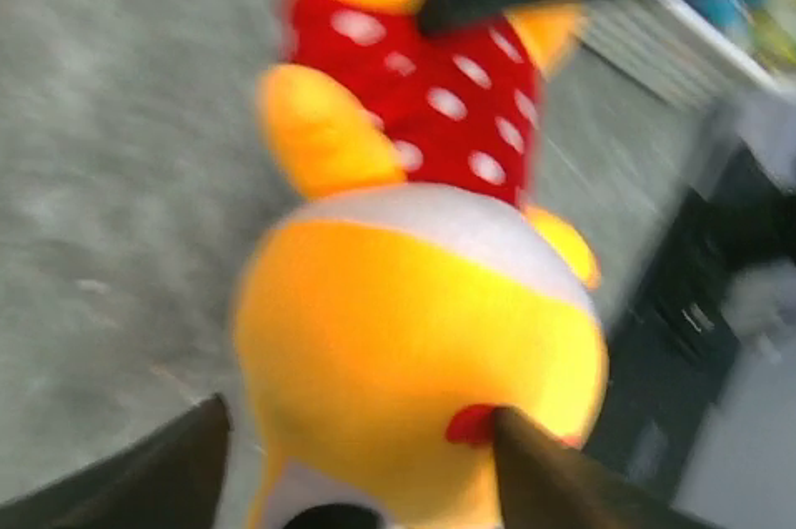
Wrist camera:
Operator: how far ahead along the gripper direction is the yellow stuffed toy
Robot: about 13 millimetres
Operator: left/right distance from the fingertips to the yellow stuffed toy
Robot: 12 millimetres to the right
